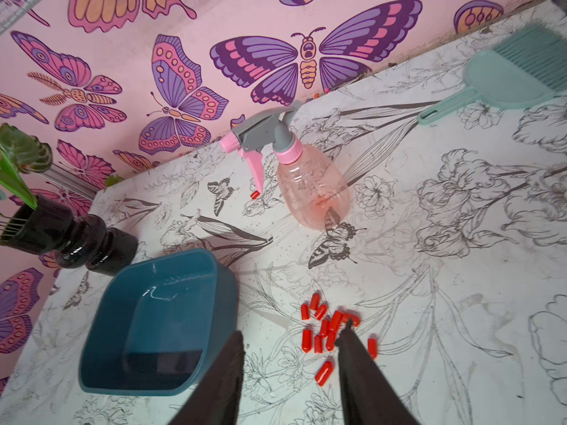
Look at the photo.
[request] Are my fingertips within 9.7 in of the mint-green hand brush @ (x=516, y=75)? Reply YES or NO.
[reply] NO
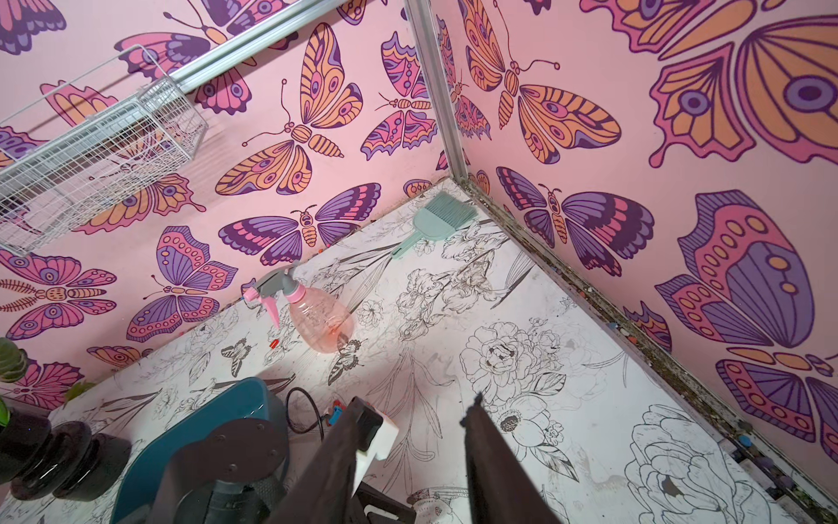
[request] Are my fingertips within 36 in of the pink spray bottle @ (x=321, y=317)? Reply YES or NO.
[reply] YES
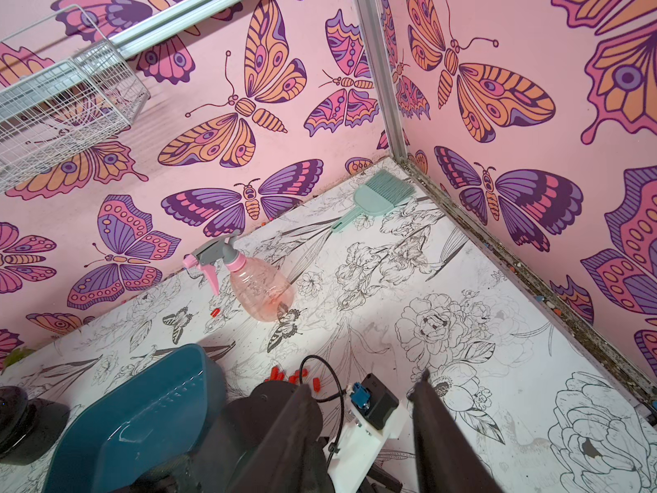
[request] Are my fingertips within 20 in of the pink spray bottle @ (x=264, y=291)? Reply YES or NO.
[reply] YES
